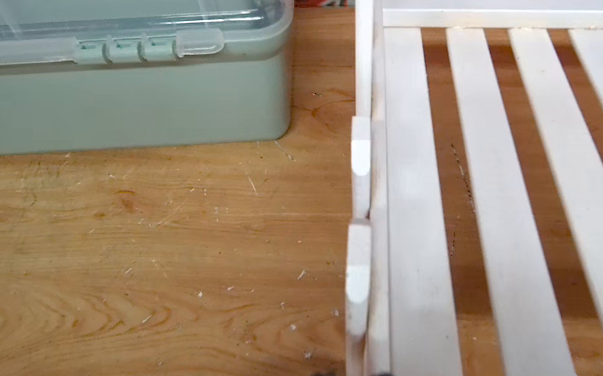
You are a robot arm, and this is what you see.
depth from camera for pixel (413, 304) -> Estimated at 13.2 cm.
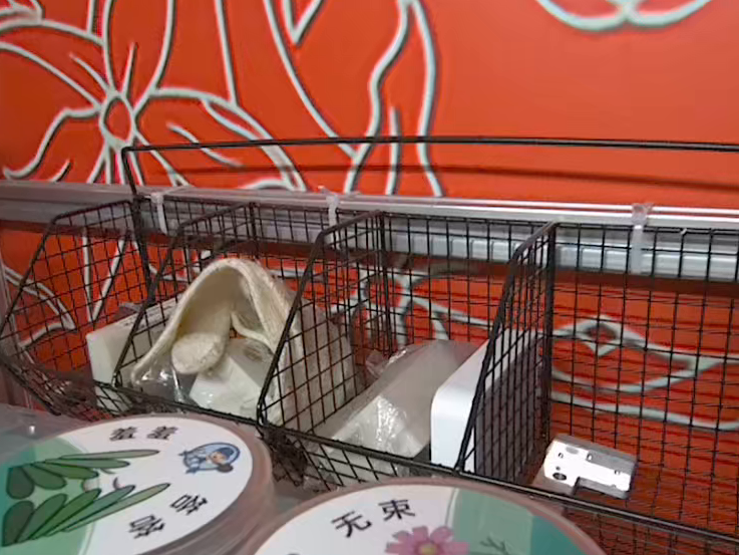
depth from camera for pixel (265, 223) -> Estimated at 49.1 cm.
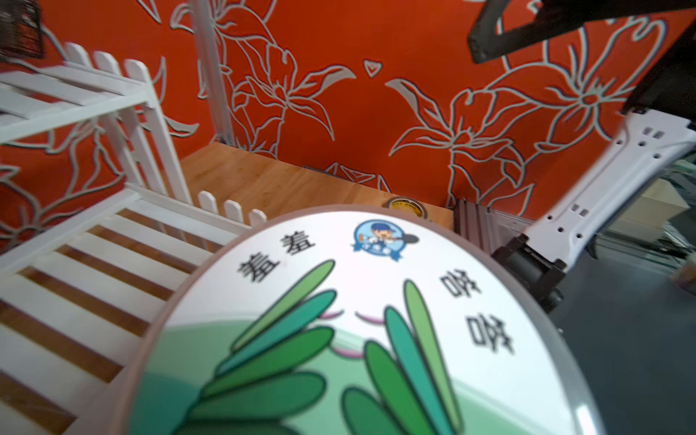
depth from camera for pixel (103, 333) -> Estimated at 20.8 cm.
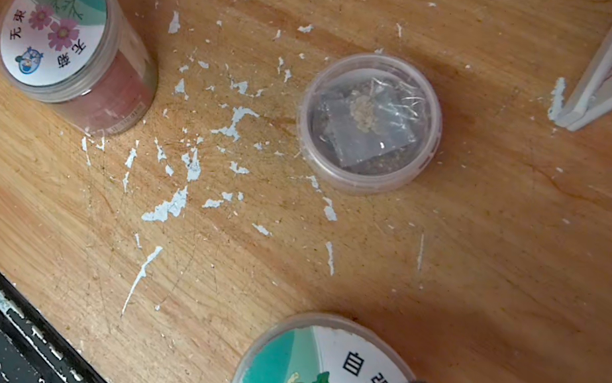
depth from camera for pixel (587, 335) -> Estimated at 28.7 cm.
